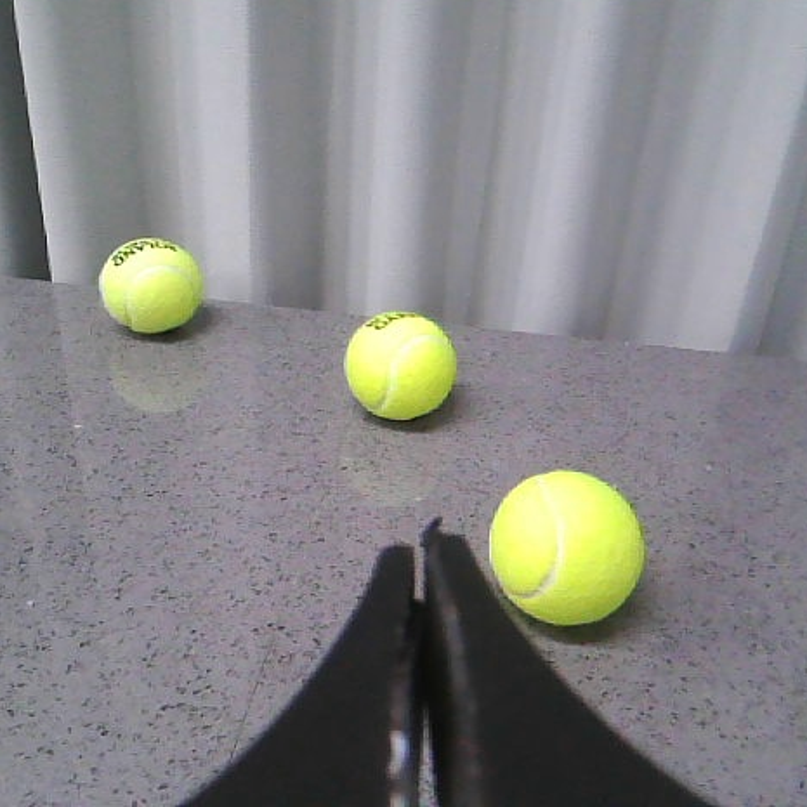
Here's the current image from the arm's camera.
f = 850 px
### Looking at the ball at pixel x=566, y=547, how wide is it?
roughly 2.6 inches

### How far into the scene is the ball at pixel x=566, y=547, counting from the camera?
roughly 13.9 inches

